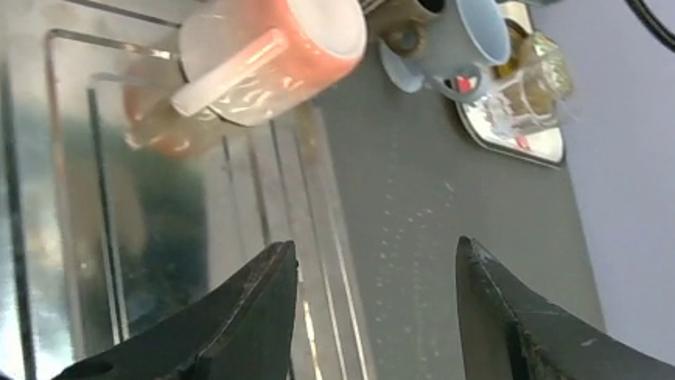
- Suppose a hand presses on the camera-view left side of the handle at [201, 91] and shoves it sideways; will the handle go away from the gripper or toward the gripper?
= toward the gripper
- If the tray at [62, 234] were shoved to the right across the picture, would it head toward the edge or the middle?
= the middle
- To drag the handle away from the centre of the photo, which way should it be pulled, right or left?
= left
